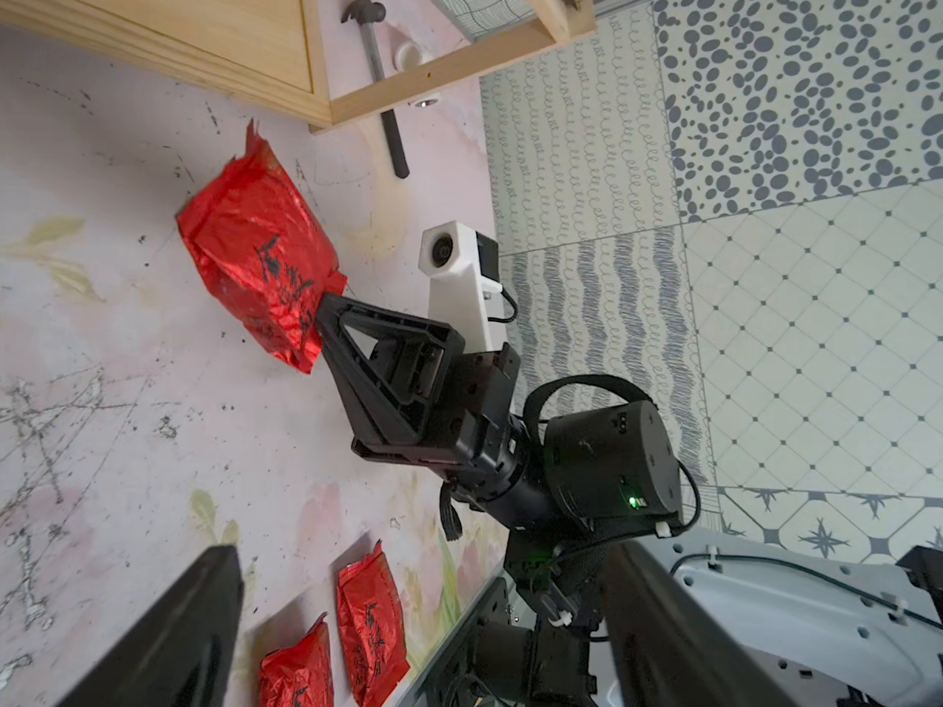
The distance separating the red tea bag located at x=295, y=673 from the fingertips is 28.6 cm.
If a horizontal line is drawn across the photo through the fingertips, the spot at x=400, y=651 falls below it.
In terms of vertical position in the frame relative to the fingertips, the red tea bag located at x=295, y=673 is further down.
